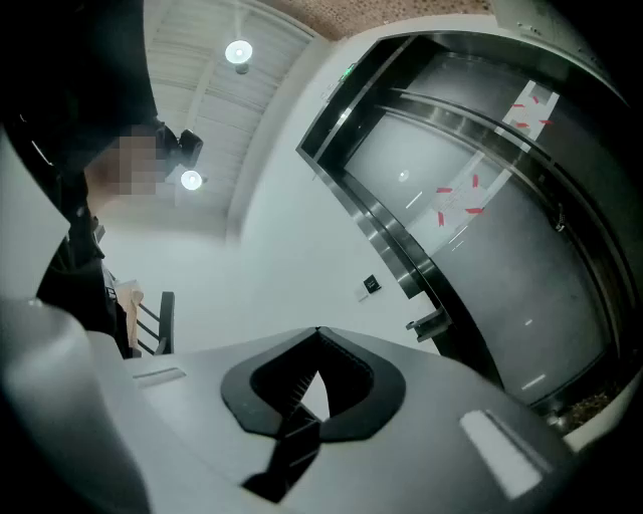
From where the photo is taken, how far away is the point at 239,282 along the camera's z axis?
357.1 cm

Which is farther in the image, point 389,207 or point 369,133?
point 369,133

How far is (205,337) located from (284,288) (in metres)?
2.576

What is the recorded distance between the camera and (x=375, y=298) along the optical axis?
857 millimetres

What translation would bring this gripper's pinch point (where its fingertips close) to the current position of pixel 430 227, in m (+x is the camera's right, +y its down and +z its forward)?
(0.673, -0.221, 0.695)

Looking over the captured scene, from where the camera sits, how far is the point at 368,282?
2.948 ft

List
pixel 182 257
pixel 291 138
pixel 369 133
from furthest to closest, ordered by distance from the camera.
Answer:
pixel 182 257 → pixel 291 138 → pixel 369 133

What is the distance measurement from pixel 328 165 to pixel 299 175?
1.607 feet

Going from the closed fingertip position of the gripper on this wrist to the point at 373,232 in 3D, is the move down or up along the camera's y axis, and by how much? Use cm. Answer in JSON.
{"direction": "up", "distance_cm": 18.7}

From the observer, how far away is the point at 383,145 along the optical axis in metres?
1.095

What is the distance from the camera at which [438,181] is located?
2.509 ft

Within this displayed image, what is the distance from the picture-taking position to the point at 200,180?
3304 mm

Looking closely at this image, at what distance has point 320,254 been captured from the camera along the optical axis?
1.302m

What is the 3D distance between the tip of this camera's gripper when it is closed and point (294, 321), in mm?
1570

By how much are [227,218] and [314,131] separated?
438.4 cm

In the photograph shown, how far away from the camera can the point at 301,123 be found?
210.5cm

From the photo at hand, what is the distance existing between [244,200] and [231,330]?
3.677 meters

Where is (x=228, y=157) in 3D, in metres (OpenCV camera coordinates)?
(-2.719, -2.877, 3.591)

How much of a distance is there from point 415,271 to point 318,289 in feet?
2.493

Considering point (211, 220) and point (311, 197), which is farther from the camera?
point (211, 220)

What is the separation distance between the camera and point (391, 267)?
76.0 centimetres

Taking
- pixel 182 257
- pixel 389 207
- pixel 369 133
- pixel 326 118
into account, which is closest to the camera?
pixel 389 207

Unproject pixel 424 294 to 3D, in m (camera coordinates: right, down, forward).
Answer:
(0.441, 0.170, 0.564)

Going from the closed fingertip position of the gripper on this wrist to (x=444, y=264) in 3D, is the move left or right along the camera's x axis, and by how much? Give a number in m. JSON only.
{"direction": "right", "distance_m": 0.708}

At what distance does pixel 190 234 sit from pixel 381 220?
16.263ft

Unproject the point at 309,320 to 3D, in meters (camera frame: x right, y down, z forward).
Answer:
(-0.103, 0.600, 1.313)
